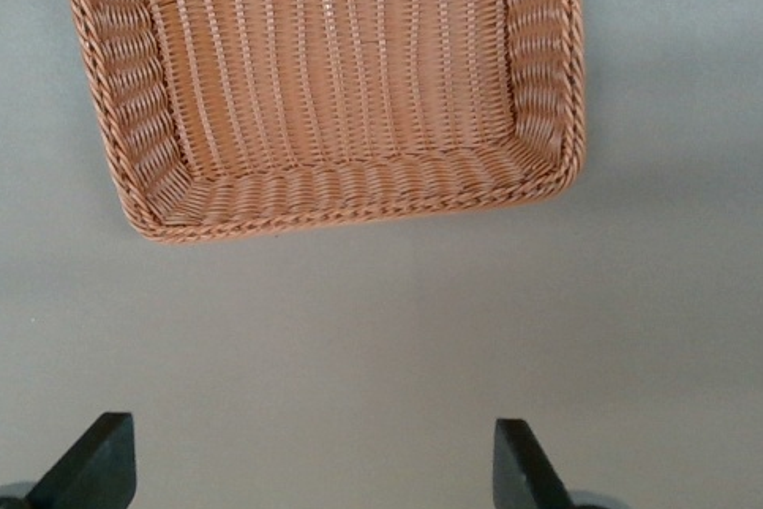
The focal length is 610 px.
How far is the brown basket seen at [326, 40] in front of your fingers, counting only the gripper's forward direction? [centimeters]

33.2

